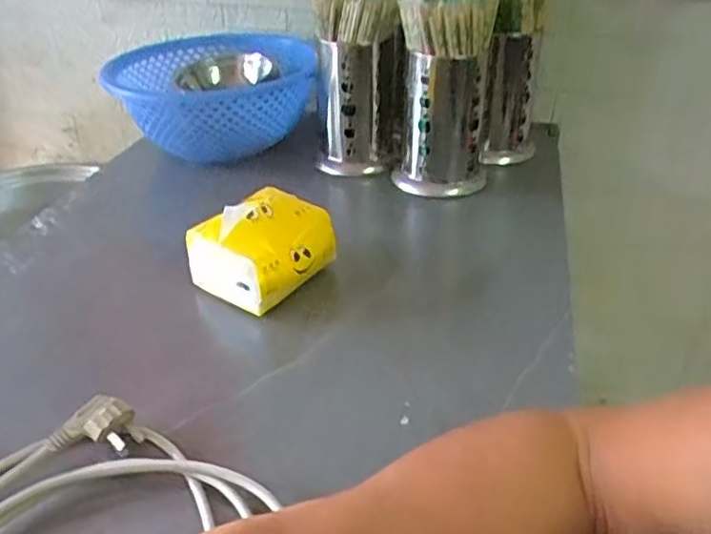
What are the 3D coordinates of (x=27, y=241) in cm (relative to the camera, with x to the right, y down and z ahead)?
(-35.4, -2.7, 70.8)

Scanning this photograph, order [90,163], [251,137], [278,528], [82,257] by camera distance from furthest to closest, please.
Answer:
[90,163]
[251,137]
[82,257]
[278,528]

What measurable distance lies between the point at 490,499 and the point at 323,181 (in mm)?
606

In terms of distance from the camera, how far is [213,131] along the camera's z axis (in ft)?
2.683

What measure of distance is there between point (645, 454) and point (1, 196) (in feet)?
3.503

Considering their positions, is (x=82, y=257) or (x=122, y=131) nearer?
(x=82, y=257)

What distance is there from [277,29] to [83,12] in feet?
1.018

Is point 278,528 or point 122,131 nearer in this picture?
point 278,528

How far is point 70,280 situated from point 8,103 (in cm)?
64.4

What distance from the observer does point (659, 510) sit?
298 mm

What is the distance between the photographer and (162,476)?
1.444 feet

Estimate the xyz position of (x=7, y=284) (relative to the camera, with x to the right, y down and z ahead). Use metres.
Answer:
(-0.336, 0.017, 0.634)

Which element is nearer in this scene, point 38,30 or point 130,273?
point 130,273

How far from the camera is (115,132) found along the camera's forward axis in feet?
3.621

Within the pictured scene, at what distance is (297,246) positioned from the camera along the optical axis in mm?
590

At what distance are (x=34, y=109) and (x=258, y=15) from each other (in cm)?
44.8

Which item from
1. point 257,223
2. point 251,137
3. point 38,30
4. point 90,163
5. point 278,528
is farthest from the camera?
point 90,163

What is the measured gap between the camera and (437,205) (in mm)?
780

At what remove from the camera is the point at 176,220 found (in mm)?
912

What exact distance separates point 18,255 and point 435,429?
470 mm

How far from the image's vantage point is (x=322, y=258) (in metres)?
0.607

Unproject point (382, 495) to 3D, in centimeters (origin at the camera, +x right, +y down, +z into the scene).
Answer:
(1.3, 10.6, 30.6)

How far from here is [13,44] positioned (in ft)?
3.466
